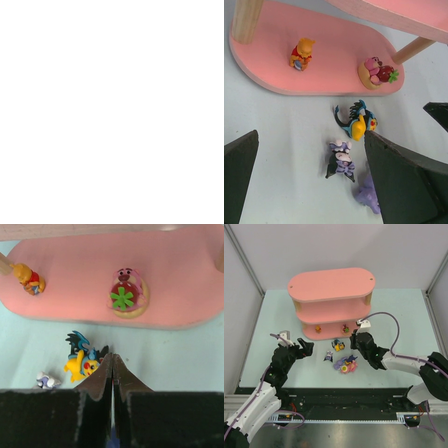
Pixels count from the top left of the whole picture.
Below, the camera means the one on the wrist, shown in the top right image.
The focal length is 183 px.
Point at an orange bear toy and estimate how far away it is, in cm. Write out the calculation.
Pixel: (301, 53)
Edges: (296, 68), (308, 39)
Span in pixels = √((308 - 296)² + (68 - 39)²) = 31 px
Physical span ≈ 4.7 cm
Depth = focal length · physical span / span in pixels = 183 · 4.7 / 31 = 27.7 cm
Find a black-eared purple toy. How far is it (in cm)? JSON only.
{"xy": [341, 161], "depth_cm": 27.3}
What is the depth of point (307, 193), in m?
0.264
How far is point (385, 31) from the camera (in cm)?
52.5
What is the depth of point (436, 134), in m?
0.476
